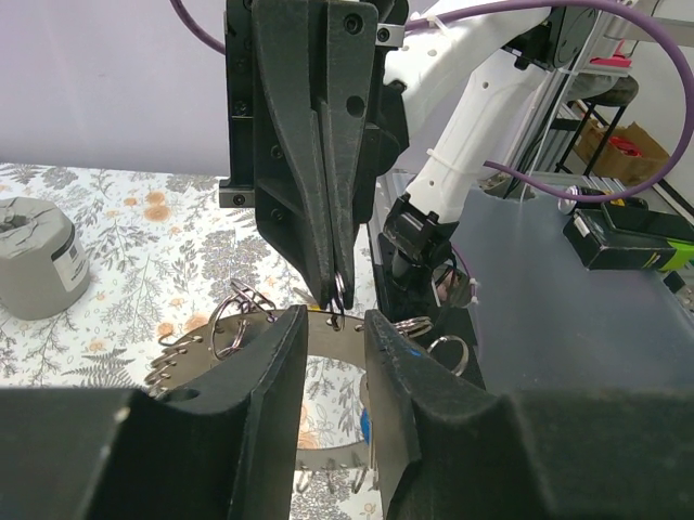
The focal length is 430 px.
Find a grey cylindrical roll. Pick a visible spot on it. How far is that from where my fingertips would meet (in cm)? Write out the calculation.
Where the fingertips would meet: at (334, 315), depth ≈ 14.9 cm
Grey cylindrical roll: at (45, 262), depth ≈ 48.3 cm
Forward = object depth − fingertip depth = 48.3 − 14.9 = 33.4 cm
Right of the fingertips ≈ -33.6 cm
Down from the fingertips ≈ -1.9 cm
Straight-line distance = √(forward² + right² + down²) = √(33.4² + (-33.6)² + (-1.9)²) = 47.4 cm
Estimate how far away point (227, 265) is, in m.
0.627
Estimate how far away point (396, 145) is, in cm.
32.0
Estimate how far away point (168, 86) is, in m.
0.695
